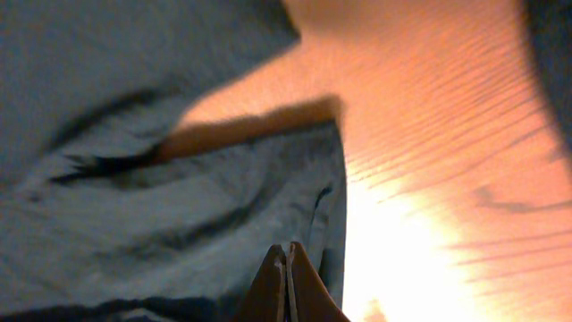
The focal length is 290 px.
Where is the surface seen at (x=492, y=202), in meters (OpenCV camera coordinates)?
(0.160, 0.033, 0.220)

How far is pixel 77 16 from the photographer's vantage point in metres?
0.21

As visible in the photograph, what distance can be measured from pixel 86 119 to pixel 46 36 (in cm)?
6.7

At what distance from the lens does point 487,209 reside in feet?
0.73

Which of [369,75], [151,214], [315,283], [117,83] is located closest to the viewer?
[315,283]

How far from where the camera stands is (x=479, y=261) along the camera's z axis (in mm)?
234

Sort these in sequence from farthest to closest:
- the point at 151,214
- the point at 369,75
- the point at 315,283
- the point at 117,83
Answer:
1. the point at 151,214
2. the point at 117,83
3. the point at 369,75
4. the point at 315,283

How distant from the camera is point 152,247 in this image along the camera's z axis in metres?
0.26

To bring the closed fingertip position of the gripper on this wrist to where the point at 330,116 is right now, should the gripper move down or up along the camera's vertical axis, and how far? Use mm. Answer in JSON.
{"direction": "up", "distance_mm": 67}

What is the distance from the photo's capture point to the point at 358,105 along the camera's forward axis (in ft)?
0.69

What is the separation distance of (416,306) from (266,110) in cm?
21.3

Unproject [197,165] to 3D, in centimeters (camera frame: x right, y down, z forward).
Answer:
(-7.0, 0.5, 23.6)

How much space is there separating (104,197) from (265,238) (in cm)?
14.6

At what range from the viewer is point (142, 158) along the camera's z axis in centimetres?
24.1

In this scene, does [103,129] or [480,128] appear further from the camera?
[103,129]

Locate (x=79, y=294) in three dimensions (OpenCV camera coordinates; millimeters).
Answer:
(-198, 131, 280)

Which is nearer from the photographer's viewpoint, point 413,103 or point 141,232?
point 413,103

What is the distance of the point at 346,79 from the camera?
207 millimetres

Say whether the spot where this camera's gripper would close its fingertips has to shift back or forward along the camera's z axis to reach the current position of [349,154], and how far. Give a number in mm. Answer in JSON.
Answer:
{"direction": "forward", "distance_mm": 127}

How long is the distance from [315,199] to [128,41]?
7.35 inches

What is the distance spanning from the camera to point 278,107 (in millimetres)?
218

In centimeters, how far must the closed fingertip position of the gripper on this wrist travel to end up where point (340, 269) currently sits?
16.8

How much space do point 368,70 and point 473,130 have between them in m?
0.09

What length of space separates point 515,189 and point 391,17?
0.16m

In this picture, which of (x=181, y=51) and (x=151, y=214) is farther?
(x=151, y=214)

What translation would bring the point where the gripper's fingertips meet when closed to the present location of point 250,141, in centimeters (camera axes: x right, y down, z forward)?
(-2.5, -4.9, 13.2)

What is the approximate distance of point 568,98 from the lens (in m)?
0.19
